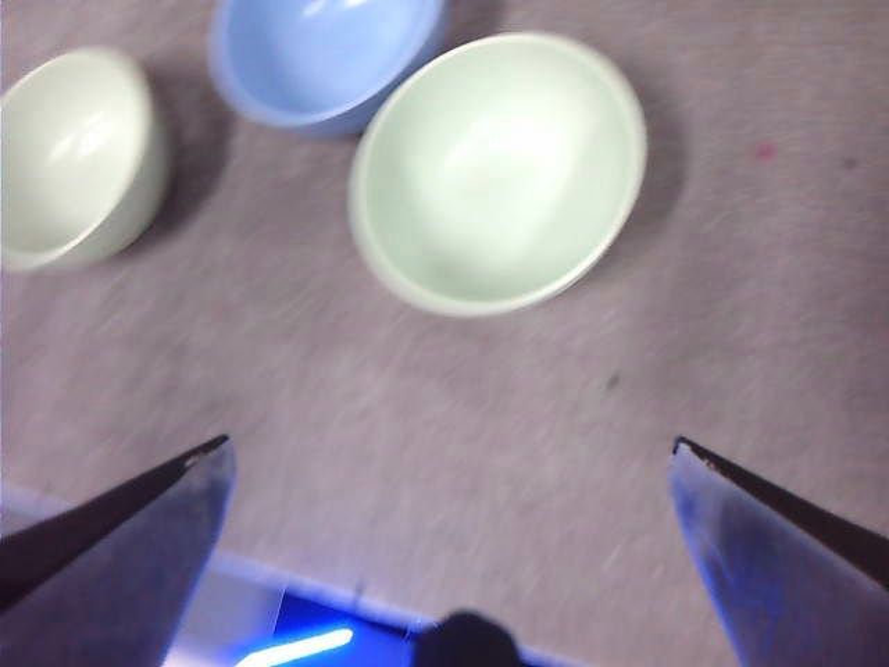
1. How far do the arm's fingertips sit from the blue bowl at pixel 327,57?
0.340 meters.
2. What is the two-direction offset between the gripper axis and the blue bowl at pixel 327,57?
0.080 meters left, then 0.090 meters up.
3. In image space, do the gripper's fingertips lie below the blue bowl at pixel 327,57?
Yes.
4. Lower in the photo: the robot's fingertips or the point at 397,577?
The point at 397,577.
